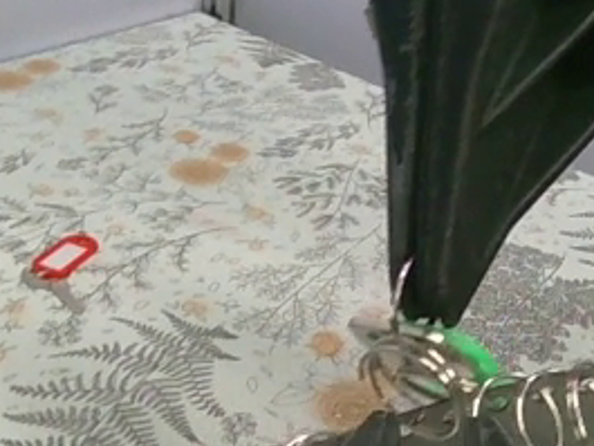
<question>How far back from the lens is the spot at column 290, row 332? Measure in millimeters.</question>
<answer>511mm.</answer>
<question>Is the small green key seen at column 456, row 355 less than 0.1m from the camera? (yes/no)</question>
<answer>No.</answer>
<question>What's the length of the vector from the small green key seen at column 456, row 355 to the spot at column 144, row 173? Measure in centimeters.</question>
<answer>52.2cm.</answer>
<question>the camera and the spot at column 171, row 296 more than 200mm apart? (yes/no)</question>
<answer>Yes.</answer>
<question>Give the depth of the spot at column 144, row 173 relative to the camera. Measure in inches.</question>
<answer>25.8in.</answer>
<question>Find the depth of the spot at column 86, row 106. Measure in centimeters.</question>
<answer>74.0cm.</answer>
